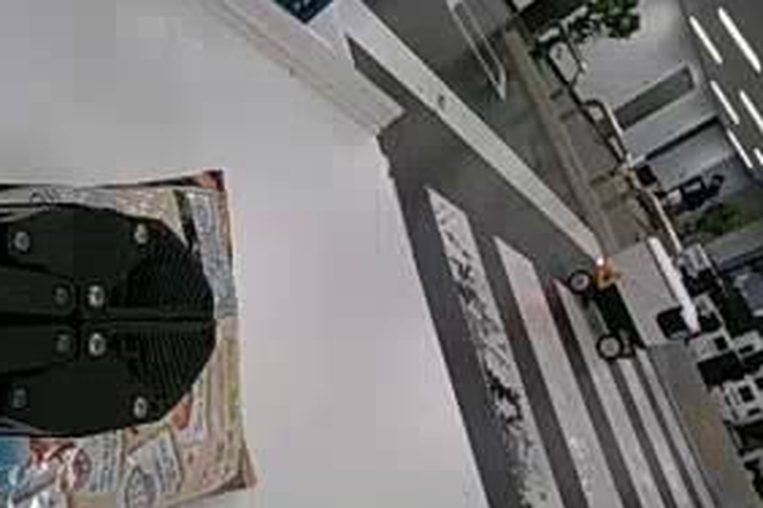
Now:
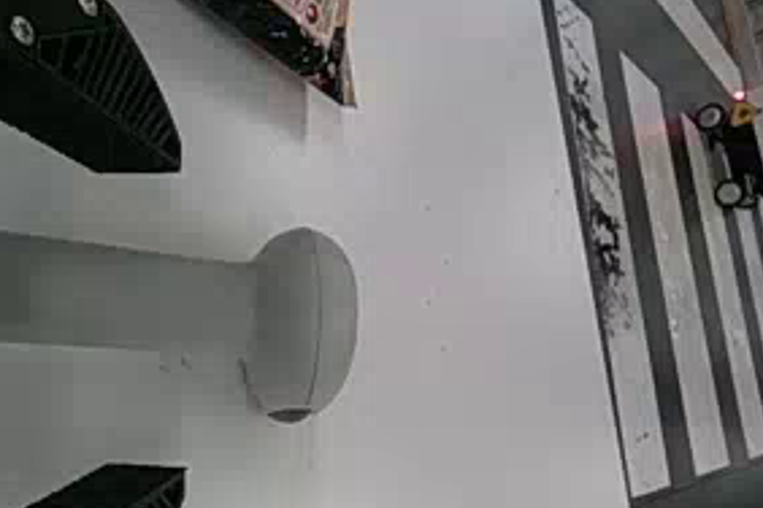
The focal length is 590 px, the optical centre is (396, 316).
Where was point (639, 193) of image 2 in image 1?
[532, 360]
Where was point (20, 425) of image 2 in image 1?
out of view
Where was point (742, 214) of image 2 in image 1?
[624, 364]
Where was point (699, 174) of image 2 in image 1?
[580, 332]
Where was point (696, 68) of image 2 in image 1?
[560, 240]
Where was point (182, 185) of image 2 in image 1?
out of view
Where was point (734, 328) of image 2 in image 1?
[640, 474]
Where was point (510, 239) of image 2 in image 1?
out of view
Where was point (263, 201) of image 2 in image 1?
out of view
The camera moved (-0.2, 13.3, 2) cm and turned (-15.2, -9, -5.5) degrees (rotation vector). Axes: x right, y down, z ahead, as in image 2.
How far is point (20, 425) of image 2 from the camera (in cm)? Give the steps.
In image 1: out of view, so can't triangulate
Depth by eye ~ 18.8 cm
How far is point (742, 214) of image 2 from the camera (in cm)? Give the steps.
In image 1: (624, 364)
Lens distortion: small
Without the rotation = (624, 364) rotated by (15.2, 9, 5.5) degrees = (743, 232)
Disparity in y = 232 - 214 = 18 px
Pixels from centre = 232 - 316 = -84 px
Depth = (focal length * move down - pixels from centre * move ahead) / disparity = (590 * 13.3 - (-84) * 2) / 18 = (7847 - (-168)) / 18 = 8015 / 18 = 445.3 cm
